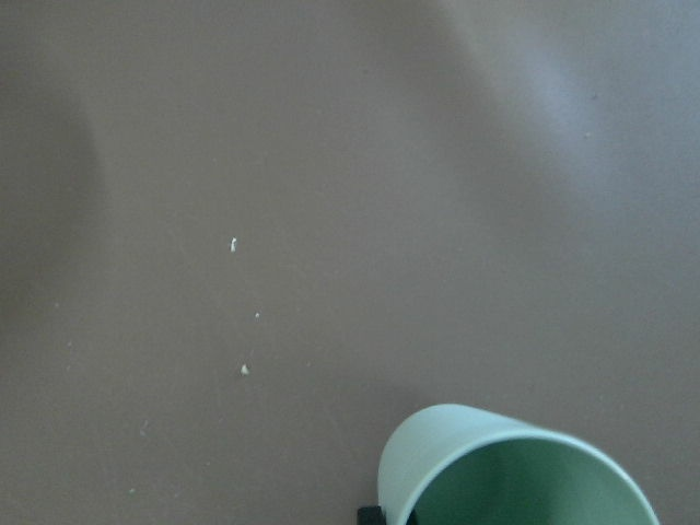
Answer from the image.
**Let me know the depth of the spot at x=253, y=365. Use a full sentence.**
The range from the camera to the spot at x=253, y=365 is 9.2 in.

**the depth at the spot at x=469, y=50? Use a full sentence.**
In this image, the depth of the spot at x=469, y=50 is roughly 11.2 in.

**How far back from the lens is the spot at x=641, y=265? Use a full sentence.**
From the viewpoint of this photo, the spot at x=641, y=265 is 9.9 in away.

**Please tell me whether the spot at x=397, y=22 or the spot at x=616, y=279 is farther from the camera. Use a full sentence.**
Of the spot at x=397, y=22 and the spot at x=616, y=279, the camera is farther from the spot at x=397, y=22.

